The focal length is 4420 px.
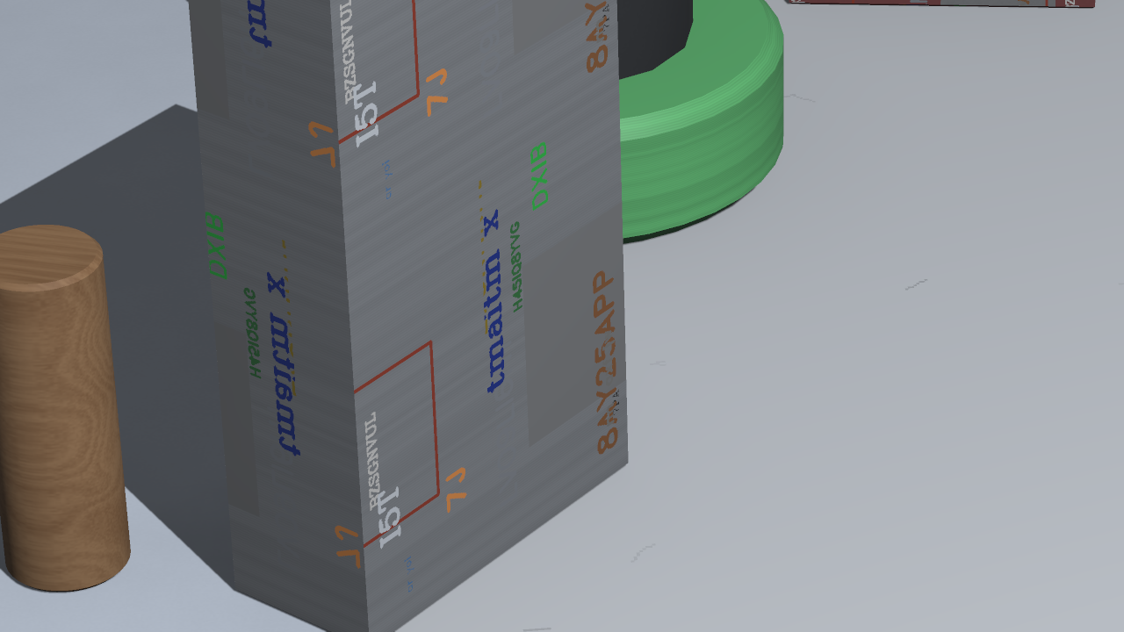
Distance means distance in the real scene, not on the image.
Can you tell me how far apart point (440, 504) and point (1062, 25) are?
0.311 m

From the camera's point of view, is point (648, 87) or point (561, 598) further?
point (648, 87)

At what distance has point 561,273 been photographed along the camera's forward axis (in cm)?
95.9

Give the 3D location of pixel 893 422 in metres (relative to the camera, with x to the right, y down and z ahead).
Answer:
(0.076, 0.025, 1.018)

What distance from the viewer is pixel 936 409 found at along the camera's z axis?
1.023 metres

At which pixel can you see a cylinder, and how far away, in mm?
(58, 413), 943 mm

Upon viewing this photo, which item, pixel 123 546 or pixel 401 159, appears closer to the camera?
pixel 401 159

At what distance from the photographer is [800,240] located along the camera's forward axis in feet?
3.582

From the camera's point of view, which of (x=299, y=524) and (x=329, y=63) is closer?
(x=329, y=63)

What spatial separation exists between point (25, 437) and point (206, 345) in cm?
11.5

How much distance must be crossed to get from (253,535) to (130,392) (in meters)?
0.097

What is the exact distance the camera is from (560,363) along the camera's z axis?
3.181ft

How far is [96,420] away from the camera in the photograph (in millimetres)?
949

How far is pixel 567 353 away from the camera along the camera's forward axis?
3.184 feet

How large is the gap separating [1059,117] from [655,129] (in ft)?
0.413

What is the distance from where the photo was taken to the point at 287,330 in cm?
91.6

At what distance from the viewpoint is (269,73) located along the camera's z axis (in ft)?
2.905

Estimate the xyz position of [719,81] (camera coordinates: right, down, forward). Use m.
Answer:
(0.039, -0.058, 1.090)
